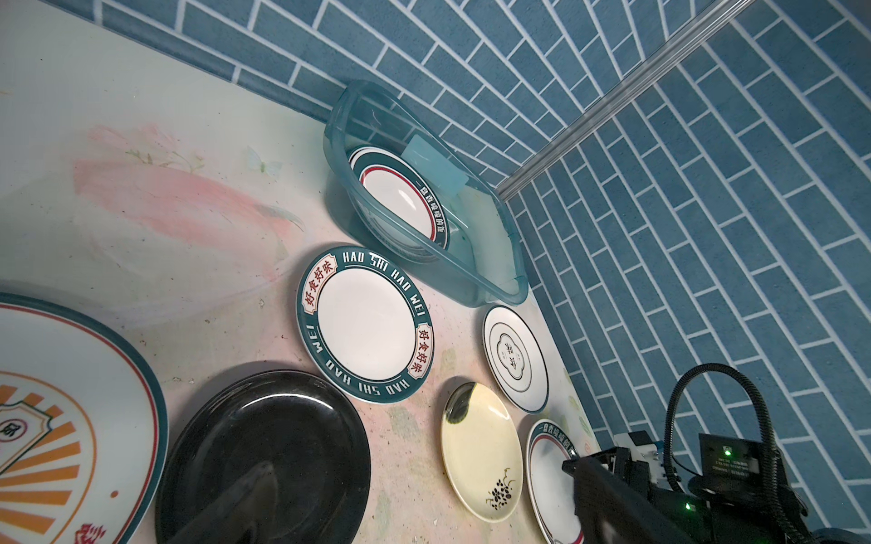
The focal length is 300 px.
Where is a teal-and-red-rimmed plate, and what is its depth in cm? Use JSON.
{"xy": [364, 320], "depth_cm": 36.3}
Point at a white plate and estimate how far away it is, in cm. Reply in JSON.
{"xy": [512, 350], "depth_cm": 56.7}
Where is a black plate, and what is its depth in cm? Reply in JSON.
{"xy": [273, 444], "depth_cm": 24.5}
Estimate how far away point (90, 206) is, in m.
0.24
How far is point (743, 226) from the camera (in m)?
0.54
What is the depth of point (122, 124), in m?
0.28
